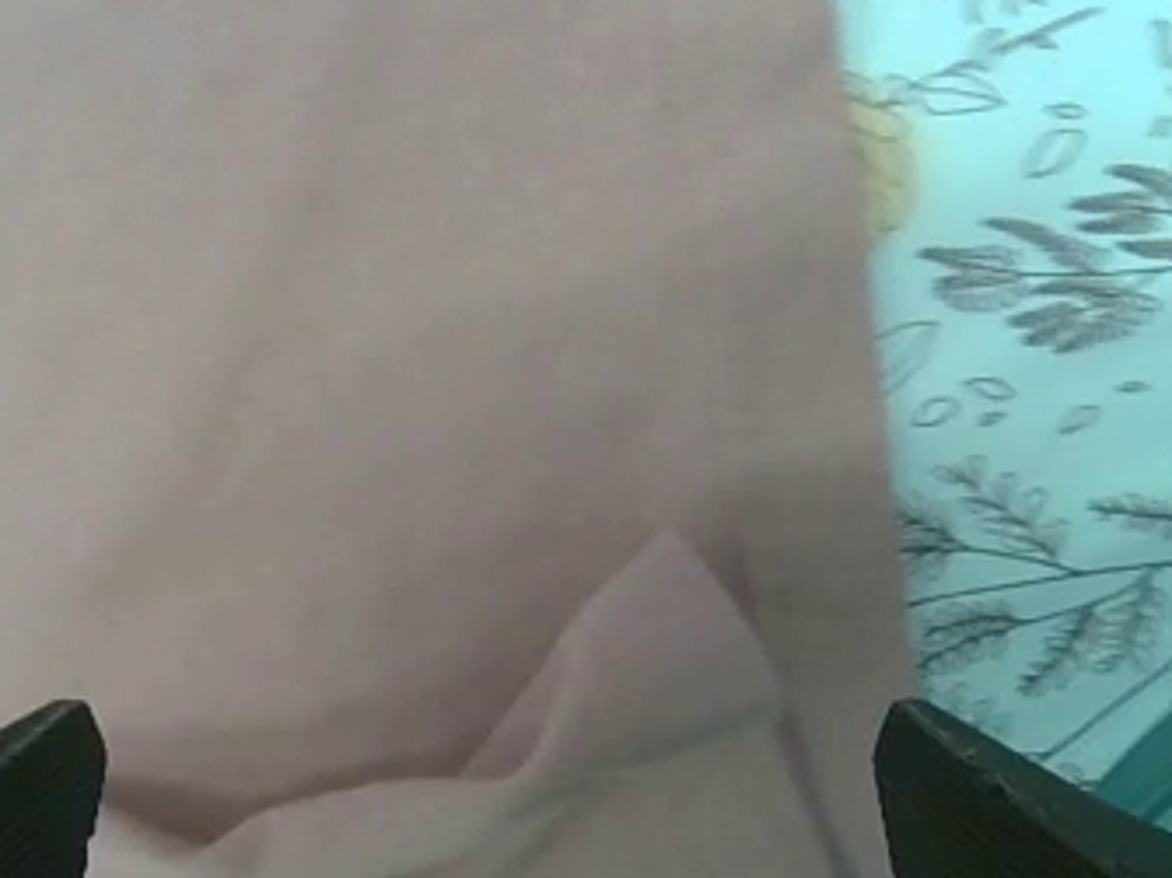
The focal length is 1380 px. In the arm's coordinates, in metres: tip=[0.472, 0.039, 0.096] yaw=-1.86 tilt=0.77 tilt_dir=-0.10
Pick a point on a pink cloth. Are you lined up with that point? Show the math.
Pink cloth: at (152, 208)
Where the gripper would land, going straight down: (582, 610)
Error right in the image ≈ -0.073 m
Error up in the image ≈ 0.067 m
Image right, in the arm's axes = (cos(yaw), sin(yaw)) = (cos(-1.86), sin(-1.86)) = (-0.285, -0.958)
Image up, in the arm's axes = (-sin(yaw), cos(yaw)) = (0.958, -0.285)
Move = error right × image right + error up × image up = -0.073 × (-0.285, -0.958) + 0.067 × (0.958, -0.285) = (0.085, 0.051) m
Target = tip + move = (0.472, 0.039) + (0.085, 0.051) = (0.557, 0.090) m
Distance to move = √(0.085² + 0.051²) = 0.099 m
Lined up (within 0.02 m)? 0.099 ≥ 0.02, so no
